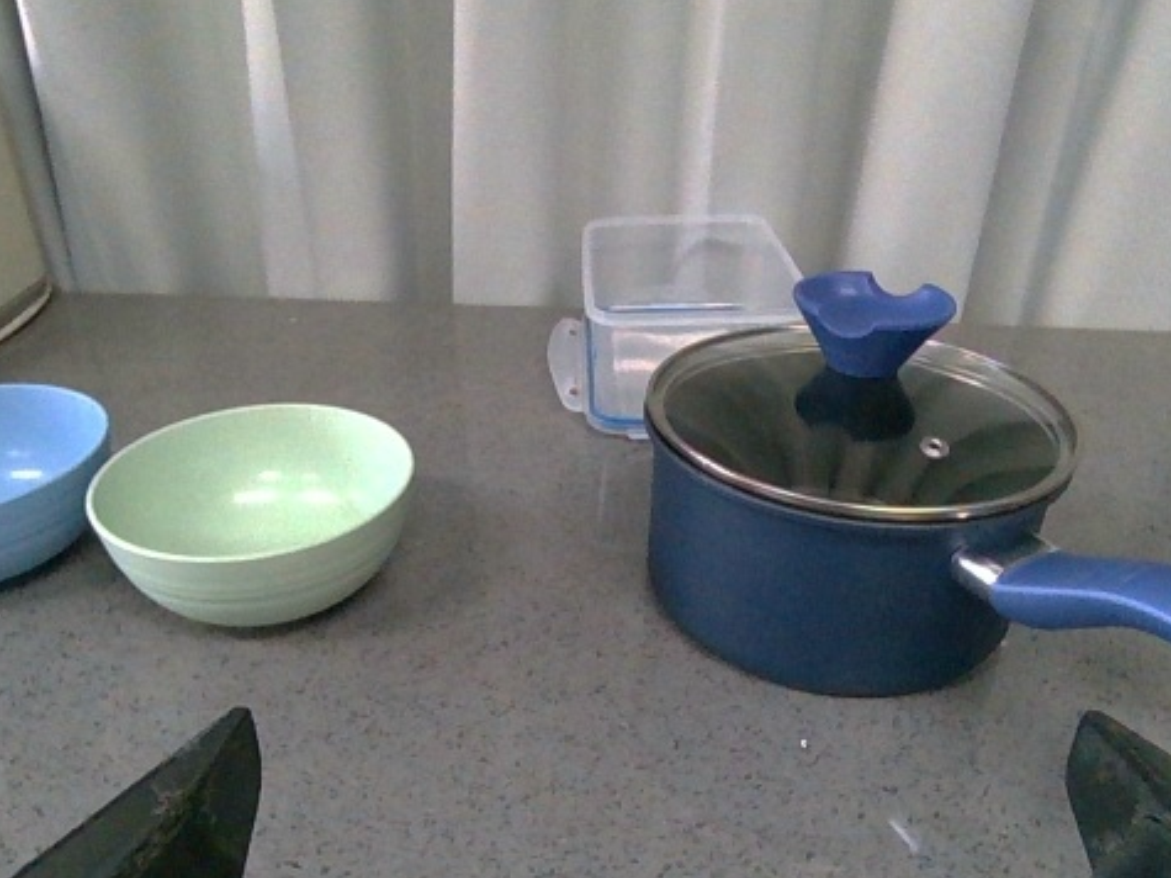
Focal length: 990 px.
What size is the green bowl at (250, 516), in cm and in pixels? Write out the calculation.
Real span ≈ 12.6 cm
Opposite edges: (87, 515), (403, 515)
Span in the image = 403 − 87 = 316 px
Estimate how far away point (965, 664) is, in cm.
38.4
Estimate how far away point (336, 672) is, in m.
0.396
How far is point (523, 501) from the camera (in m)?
0.512
